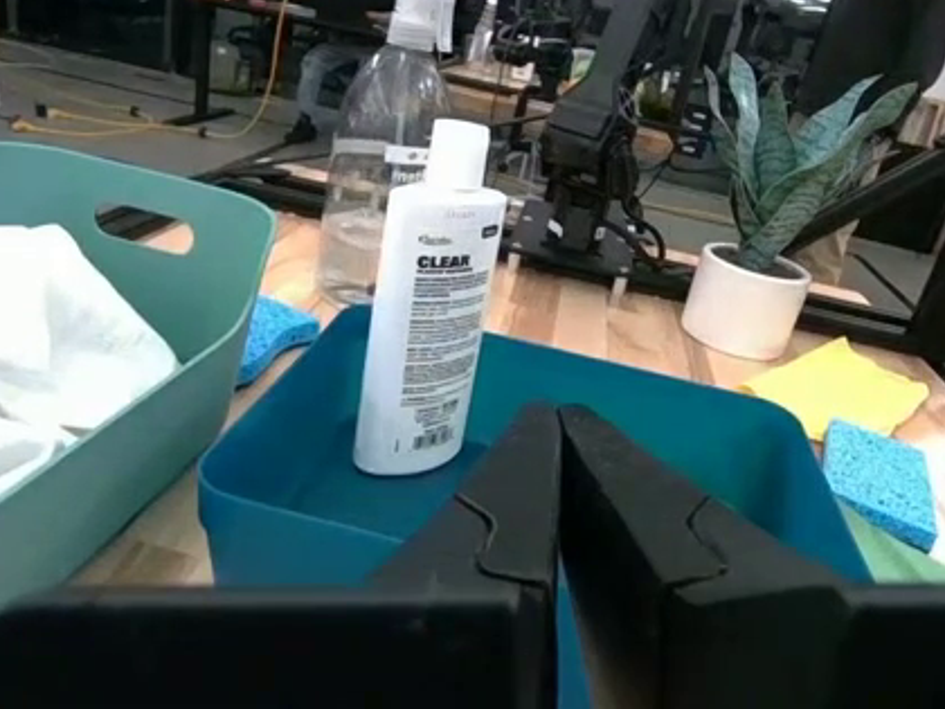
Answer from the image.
Q1. What's the white bottle located at column 442, row 212's width in inches? Digits only.
A1. 2.1

Q2. Need the white bottle located at column 442, row 212's length. Use inches. Digits only.
A2. 7.1

Q3. Tell me which of the blue sponge located at column 878, row 473 and the white bottle located at column 442, row 212 sits nearer to the lens.
A3. white bottle

